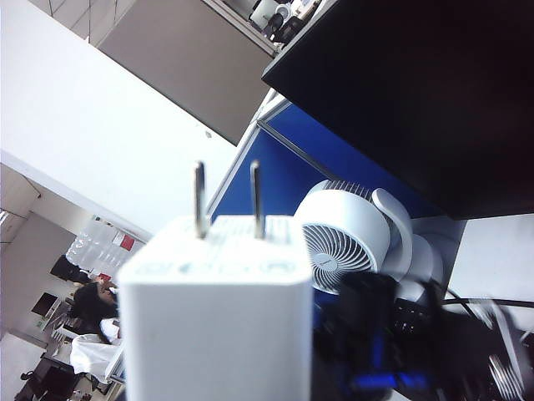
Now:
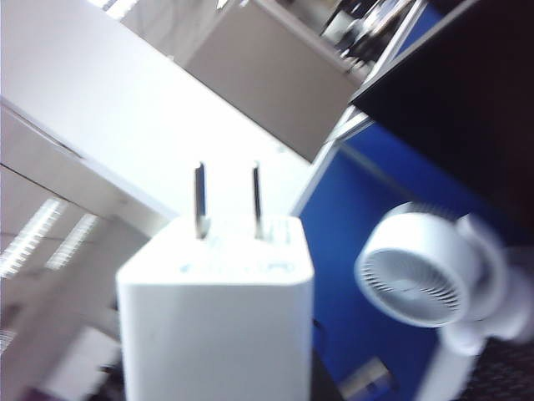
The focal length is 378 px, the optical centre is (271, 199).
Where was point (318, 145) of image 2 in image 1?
[246, 130]
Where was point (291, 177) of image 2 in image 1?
[220, 163]
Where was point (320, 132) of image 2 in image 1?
[248, 117]
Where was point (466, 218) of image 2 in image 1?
[377, 193]
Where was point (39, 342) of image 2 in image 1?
out of view
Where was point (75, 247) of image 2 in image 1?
out of view
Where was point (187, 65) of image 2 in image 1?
[102, 45]
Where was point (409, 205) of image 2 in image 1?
[328, 182]
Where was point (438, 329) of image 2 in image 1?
hidden
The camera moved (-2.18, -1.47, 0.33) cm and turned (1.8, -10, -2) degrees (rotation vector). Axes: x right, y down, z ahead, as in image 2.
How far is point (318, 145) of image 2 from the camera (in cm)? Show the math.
In image 1: (246, 130)
Lens distortion: small
Corrected for the turn = (246, 130) rotated by (-1.8, 10, 2) degrees = (314, 142)
Parallax in x = 314 − 318 = -4 px, too small to triangulate
Depth by eye ≈ 205.0 cm
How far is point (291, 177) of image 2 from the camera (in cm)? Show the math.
In image 1: (220, 163)
Lens distortion: small
Corrected for the turn = (220, 163) rotated by (-1.8, 10, 2) degrees = (287, 175)
Parallax in x = 287 − 291 = -4 px, too small to triangulate
Depth by eye ≈ 200.8 cm
